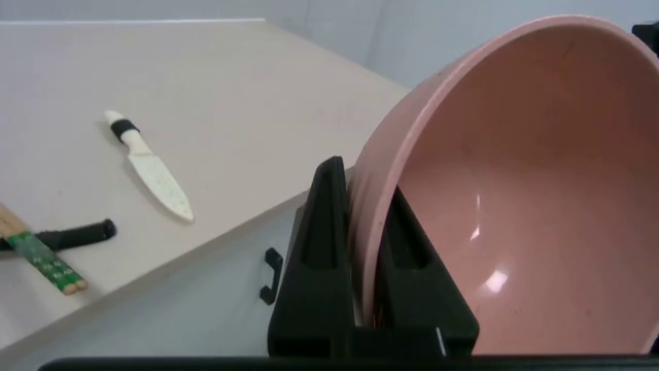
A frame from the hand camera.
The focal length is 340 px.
1. Which is nearest the camera out of point [53, 56] and point [568, 140]?
point [568, 140]
2. Give me the depth of point [374, 100].
673 mm
3. Let me check the distance from point [53, 56] to point [491, 75].
683 mm
4. Need depth of point [356, 38] from the camera.
1349 mm
5. Seen from the camera, which is farther off, point [491, 75] or point [30, 274]?
point [30, 274]
6. Tell me how far into the scene point [101, 141] sits, measured from the camera.
389 mm
7. If I drew a straight line from point [568, 140] to point [374, 100], how long would it be?
548 mm
8. Quick check: how far is point [101, 141] from point [30, 274]?
192 mm
